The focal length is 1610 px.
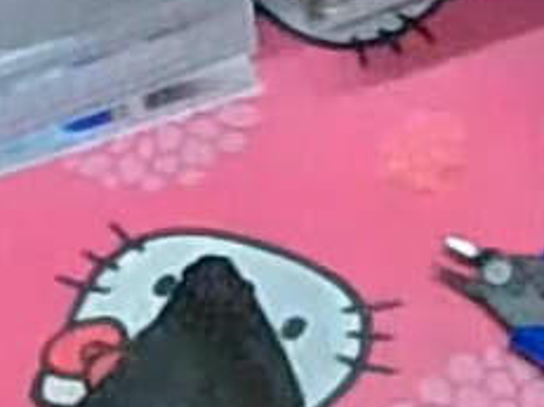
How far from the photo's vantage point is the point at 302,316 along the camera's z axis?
0.456 m

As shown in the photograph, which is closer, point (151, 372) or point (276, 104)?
point (151, 372)

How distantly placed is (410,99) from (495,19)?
0.127 feet

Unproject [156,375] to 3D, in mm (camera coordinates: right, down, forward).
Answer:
(-31, 46, 435)

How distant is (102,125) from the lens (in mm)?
498

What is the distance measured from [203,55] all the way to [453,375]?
12.7cm

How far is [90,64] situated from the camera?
0.484 meters

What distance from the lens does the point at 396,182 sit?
18.93 inches

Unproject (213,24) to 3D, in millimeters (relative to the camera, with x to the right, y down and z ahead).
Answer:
(-17, -53, 484)

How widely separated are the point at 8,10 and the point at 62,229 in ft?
0.219

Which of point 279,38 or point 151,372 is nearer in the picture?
point 151,372

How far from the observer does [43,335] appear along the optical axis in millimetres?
467

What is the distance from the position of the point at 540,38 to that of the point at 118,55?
5.09 inches

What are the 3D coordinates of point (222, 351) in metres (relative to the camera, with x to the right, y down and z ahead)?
(-0.013, 0.040, 0.432)

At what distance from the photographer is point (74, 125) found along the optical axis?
497 mm

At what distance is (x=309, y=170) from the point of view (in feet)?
1.599

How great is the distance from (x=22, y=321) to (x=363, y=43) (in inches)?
5.32

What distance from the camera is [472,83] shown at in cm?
49.4

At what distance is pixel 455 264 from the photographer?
17.96 inches

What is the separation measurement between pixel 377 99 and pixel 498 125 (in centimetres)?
3.9
